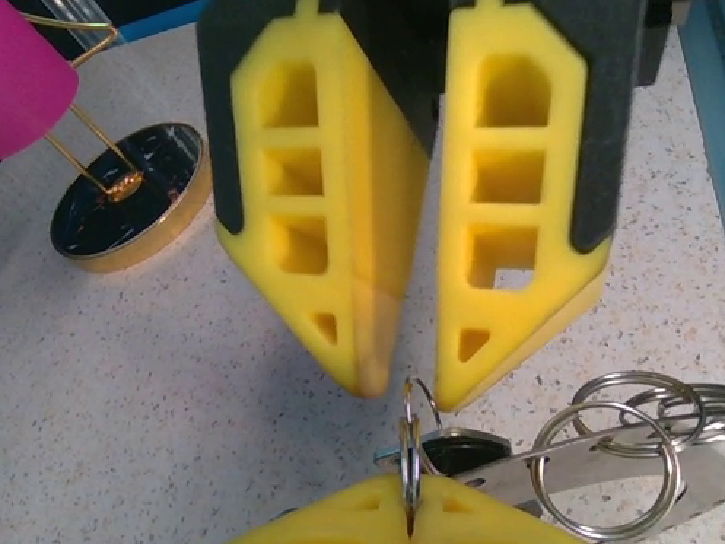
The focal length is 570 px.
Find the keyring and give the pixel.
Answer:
[638, 467]

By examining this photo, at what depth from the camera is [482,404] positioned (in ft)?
0.932

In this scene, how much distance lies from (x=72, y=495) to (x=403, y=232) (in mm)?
340

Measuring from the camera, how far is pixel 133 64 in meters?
0.700

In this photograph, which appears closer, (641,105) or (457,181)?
(457,181)

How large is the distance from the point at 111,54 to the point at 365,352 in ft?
2.530

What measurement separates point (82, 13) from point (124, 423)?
0.628m

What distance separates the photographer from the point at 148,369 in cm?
39.6

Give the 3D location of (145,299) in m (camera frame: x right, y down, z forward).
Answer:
(-0.163, 0.021, 0.440)

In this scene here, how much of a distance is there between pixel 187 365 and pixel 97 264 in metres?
0.148

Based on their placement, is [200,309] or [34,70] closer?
[34,70]

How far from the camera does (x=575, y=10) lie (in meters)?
0.075

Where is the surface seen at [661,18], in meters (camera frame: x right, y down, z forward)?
(0.059, -0.050, 0.110)

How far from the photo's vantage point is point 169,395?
0.374m

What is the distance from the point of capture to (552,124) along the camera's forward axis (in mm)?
78

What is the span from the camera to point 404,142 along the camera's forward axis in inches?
4.65

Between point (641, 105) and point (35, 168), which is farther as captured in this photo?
point (35, 168)

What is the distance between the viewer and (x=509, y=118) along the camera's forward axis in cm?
9.1
